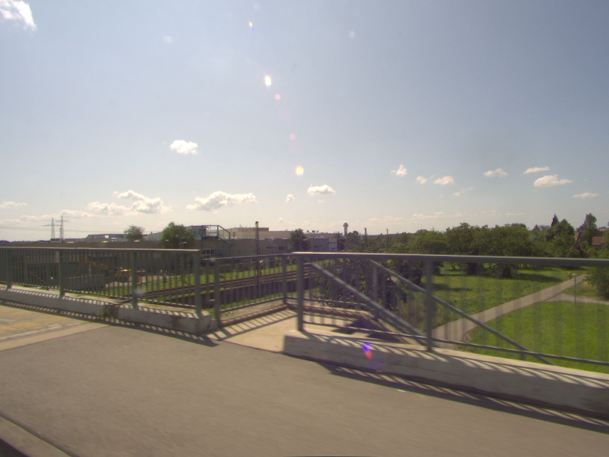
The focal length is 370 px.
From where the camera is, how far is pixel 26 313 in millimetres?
7072

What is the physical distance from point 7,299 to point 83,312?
2.99 m

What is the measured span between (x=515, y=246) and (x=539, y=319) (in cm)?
3963

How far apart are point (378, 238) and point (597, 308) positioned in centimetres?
3259

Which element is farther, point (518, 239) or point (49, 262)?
point (518, 239)

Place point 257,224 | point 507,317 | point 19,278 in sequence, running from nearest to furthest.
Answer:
point 19,278
point 507,317
point 257,224

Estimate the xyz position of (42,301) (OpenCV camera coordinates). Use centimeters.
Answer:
(-529, 143, 790)

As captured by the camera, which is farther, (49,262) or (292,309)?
(292,309)

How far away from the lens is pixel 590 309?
43502 millimetres

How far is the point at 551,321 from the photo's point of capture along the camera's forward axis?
37.3 metres

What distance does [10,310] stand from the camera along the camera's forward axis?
742 centimetres

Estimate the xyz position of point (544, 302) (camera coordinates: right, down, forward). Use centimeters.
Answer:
(3250, 963, 4832)

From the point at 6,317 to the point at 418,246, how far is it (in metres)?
62.5

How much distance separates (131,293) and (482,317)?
42.9m

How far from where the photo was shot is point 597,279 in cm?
5359

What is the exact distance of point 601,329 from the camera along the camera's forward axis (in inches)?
1348

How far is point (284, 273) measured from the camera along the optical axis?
23.4 ft

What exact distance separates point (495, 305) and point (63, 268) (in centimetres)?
5068

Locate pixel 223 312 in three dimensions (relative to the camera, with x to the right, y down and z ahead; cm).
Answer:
(-995, 1007, 4723)

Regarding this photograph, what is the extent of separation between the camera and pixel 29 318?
6.66 metres

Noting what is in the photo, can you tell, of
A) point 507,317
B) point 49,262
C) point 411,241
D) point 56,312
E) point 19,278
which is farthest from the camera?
point 411,241

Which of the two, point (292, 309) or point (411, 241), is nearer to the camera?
point (292, 309)

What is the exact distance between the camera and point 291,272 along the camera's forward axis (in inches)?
275
